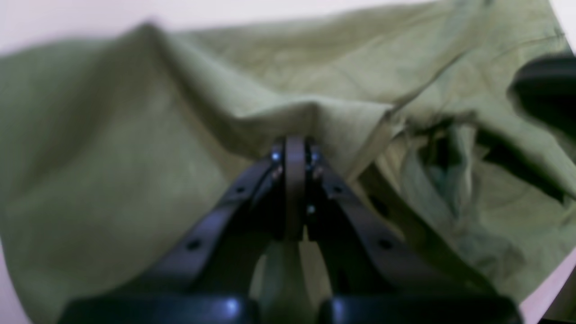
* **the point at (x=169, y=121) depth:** 12.6 cm.
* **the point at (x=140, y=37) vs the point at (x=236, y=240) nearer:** The point at (x=236, y=240).
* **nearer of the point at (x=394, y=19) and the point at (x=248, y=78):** The point at (x=248, y=78).
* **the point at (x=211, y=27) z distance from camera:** 13.8 cm.
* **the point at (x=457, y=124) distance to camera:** 16.5 cm.
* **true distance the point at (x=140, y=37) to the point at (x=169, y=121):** 4.6 cm.
